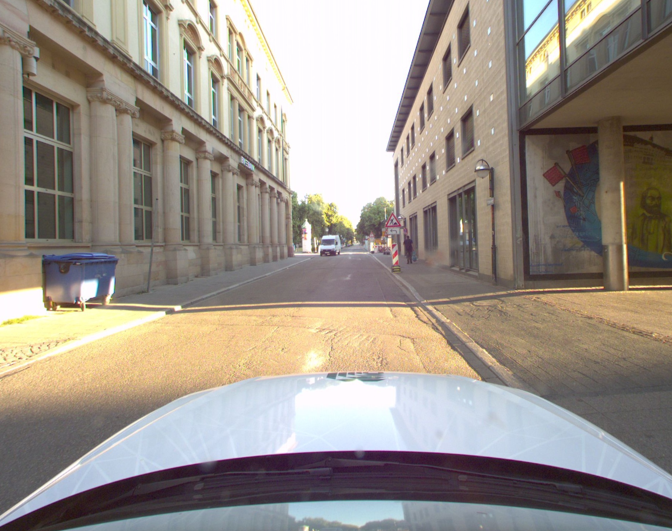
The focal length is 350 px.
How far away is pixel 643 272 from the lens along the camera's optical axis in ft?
29.2

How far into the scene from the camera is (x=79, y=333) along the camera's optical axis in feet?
22.0

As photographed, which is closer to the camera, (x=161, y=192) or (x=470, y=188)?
(x=470, y=188)

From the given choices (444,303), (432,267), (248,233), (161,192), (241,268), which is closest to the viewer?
(444,303)

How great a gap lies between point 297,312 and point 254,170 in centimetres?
1834

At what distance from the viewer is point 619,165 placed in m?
8.02

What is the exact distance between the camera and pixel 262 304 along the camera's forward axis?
30.3 ft

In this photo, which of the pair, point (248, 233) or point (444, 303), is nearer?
point (444, 303)

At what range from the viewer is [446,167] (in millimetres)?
15388

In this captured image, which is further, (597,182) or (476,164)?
(476,164)

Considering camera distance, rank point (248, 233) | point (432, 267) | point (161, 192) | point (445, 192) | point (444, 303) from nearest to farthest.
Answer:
point (444, 303) < point (161, 192) < point (445, 192) < point (432, 267) < point (248, 233)

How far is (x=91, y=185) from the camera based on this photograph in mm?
10132

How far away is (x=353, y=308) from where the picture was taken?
828 centimetres

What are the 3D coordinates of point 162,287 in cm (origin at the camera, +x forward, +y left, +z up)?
(1276, 619, -75)

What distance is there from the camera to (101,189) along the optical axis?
1014 centimetres

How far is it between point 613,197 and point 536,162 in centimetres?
195

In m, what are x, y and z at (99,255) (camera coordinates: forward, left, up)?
(8.97, 5.91, 0.28)

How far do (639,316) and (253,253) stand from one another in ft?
70.8

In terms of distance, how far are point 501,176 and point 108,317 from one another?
10538mm

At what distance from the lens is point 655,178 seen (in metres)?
8.73

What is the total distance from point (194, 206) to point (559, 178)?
14.8 m

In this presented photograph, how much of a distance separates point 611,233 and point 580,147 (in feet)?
7.85

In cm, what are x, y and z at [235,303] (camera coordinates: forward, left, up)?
(977, 276, -99)
